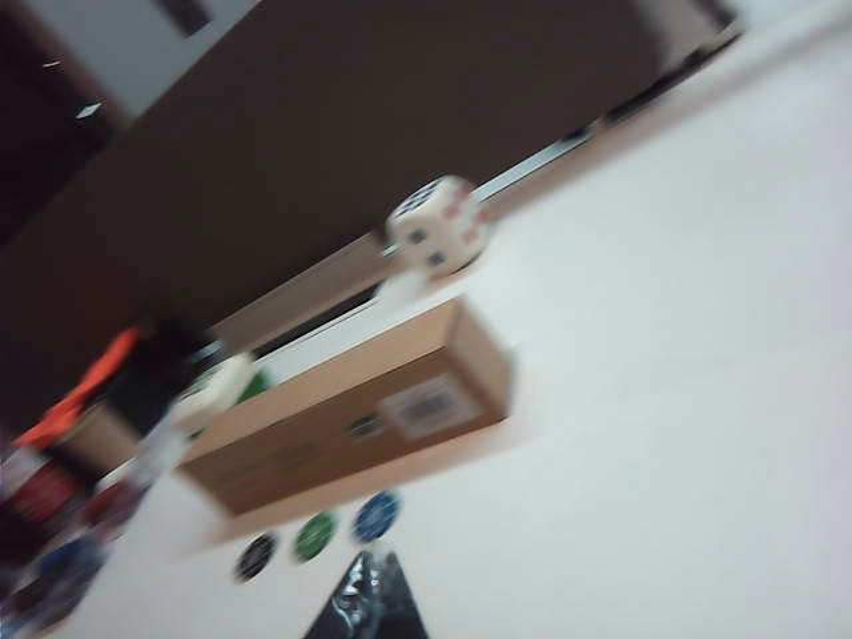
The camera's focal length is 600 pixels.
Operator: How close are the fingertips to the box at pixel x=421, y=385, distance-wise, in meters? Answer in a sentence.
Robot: The distance from the fingertips to the box at pixel x=421, y=385 is 0.29 meters.
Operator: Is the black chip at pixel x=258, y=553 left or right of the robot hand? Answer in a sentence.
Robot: Relative to my fingers, the black chip at pixel x=258, y=553 is on my left.
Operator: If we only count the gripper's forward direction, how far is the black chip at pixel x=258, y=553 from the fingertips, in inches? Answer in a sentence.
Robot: Along the gripper's pointing direction, the black chip at pixel x=258, y=553 lies ahead of the fingertips by 9 inches.
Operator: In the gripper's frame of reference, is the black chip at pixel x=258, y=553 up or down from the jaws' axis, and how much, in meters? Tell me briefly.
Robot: It's 0.30 meters down in the gripper's frame.
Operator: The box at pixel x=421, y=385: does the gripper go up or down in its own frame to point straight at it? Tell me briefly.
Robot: Shift down.
